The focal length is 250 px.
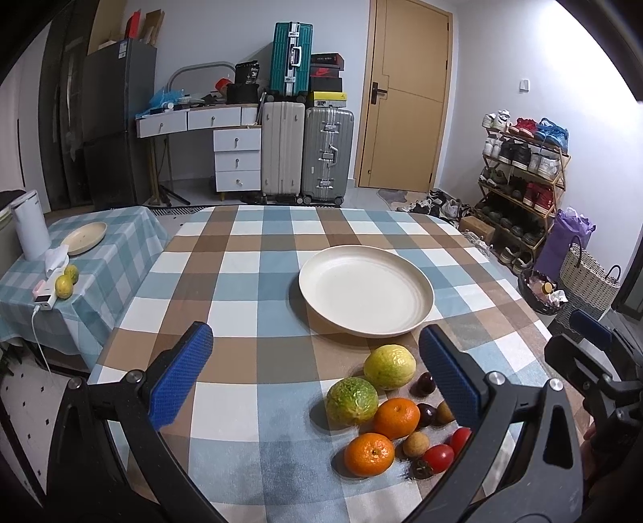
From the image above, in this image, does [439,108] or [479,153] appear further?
[439,108]

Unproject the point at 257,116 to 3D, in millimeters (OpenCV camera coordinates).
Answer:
(-410, -966, 1541)

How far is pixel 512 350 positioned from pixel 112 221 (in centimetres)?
116.9

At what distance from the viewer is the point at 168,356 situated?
0.246 feet

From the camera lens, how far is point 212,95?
1583 mm

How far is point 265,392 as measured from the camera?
0.218m

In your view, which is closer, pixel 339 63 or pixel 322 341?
pixel 322 341

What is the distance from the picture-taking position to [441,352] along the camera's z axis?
8.5cm

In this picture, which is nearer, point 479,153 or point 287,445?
point 287,445

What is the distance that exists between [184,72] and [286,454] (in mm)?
2445

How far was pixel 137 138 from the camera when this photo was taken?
4.663ft

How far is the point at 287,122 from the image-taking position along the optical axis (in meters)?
1.538

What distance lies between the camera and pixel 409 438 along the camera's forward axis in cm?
16.2

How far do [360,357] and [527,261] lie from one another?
163.2 cm

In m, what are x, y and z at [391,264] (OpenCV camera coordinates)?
(0.131, 0.022, 0.411)

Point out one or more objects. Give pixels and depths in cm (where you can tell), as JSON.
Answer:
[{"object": "green citrus", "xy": [352, 400], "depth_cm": 17.4}, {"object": "yellow citrus", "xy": [389, 366], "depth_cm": 21.0}, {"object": "side table", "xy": [121, 250], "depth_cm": 59.3}, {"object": "small plate", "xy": [84, 237]}, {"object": "empty cream plate", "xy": [366, 294], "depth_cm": 35.6}, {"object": "white kettle", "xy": [30, 225]}]

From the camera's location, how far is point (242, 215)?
56.8 cm

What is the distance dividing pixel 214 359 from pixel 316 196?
5.579 feet
